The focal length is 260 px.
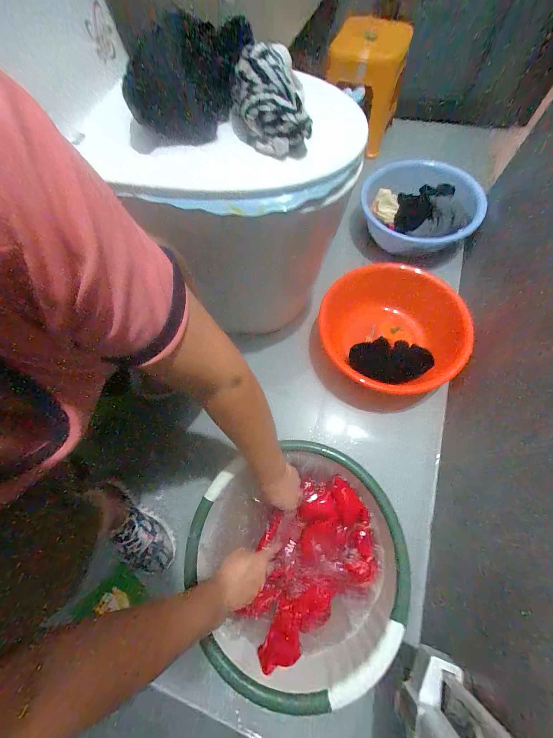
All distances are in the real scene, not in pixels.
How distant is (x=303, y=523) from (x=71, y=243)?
1.800 feet

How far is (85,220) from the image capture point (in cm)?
15.1

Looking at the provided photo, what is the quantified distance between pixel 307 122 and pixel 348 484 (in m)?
0.601

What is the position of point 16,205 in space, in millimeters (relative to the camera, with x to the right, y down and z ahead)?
(-129, -81, 131)

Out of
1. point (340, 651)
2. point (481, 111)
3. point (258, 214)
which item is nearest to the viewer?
point (258, 214)

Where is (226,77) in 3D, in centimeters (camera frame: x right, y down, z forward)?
(-7.4, -42.9, 38.8)

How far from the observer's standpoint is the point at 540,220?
2.229ft

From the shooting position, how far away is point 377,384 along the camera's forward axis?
579 millimetres

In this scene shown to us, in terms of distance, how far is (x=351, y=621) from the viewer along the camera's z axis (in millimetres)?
454

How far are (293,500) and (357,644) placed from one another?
0.252 meters

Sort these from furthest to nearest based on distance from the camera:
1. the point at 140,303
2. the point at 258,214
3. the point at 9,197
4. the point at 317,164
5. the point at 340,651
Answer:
the point at 317,164 > the point at 340,651 > the point at 258,214 > the point at 140,303 > the point at 9,197

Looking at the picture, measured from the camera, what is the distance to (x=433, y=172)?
0.825m

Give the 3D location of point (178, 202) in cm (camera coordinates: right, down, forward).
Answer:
(-14.5, -24.7, 39.0)

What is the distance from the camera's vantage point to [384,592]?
0.459m

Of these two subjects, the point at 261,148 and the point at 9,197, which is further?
the point at 261,148

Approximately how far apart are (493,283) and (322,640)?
3.402ft

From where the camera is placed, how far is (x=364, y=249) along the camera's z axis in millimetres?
850

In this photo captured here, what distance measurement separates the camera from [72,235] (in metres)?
0.151

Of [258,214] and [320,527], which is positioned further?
[320,527]

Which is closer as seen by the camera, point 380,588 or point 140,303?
point 140,303

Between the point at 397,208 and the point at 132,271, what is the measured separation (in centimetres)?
87.2

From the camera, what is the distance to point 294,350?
2.546 feet

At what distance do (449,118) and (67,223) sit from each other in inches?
51.66
